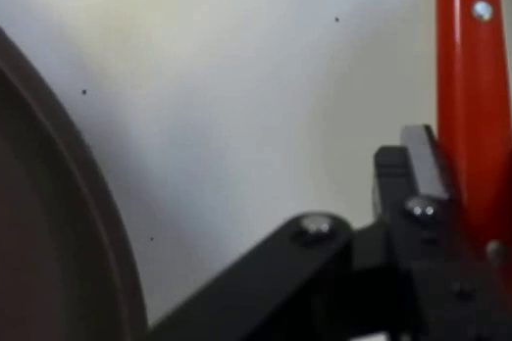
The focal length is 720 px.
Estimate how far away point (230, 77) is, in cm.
25.5
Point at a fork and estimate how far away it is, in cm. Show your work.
Pixel: (467, 29)
Edge pixels: (435, 29), (504, 25)
Size in pixels = sqrt((504 - 435)^2 + (29 - 25)^2) = 69 px
True size: about 1.6 cm
Depth = focal length * true size / size in pixels = 720 * 1.6 / 69 = 16.7 cm
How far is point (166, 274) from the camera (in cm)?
26.5
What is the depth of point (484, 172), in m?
0.15
